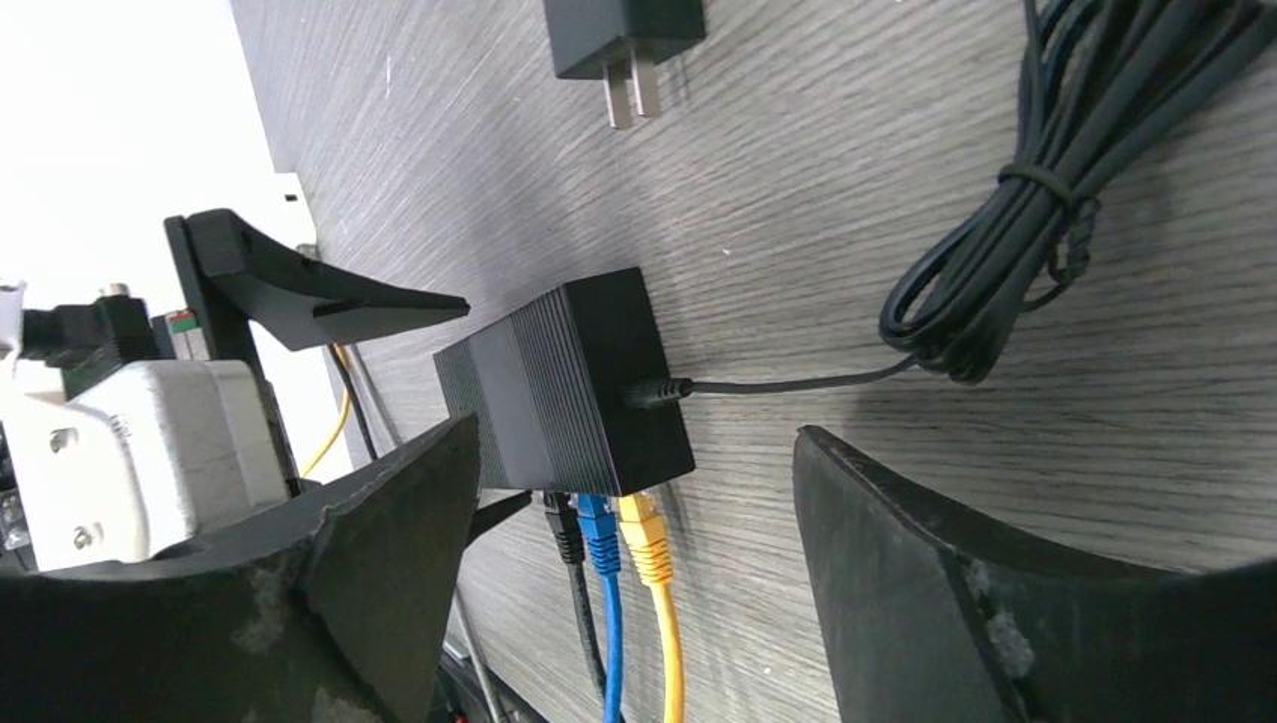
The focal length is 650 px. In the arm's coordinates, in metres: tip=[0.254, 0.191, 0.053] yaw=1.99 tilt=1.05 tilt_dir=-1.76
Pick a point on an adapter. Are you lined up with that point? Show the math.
Adapter: pixel (538, 372)
Going straight down, the gripper lands at: (760, 396)
Offset right in the image ≈ -0.074 m
Offset up in the image ≈ -0.012 m, ignoring height (the point only appears above the landing spot because of the viewpoint)
Image right, in the arm's axes = (cos(yaw), sin(yaw)) = (cos(1.99), sin(1.99)) = (-0.407, 0.913)
Image up, in the arm's axes = (-sin(yaw), cos(yaw)) = (-0.913, -0.407)
Move = offset right * image right + offset up * image up = -0.074 * (-0.407, 0.913) + (-0.012) * (-0.913, -0.407) = (0.041, -0.063) m
Goal = tip + move = (0.254, 0.191) + (0.041, -0.063) = (0.295, 0.128) m
Length of the move = sqrt(0.041^2 + (-0.063)^2) = 0.075 m
Lined up (within 0.02 m)? 0.075 >= 0.02, so no
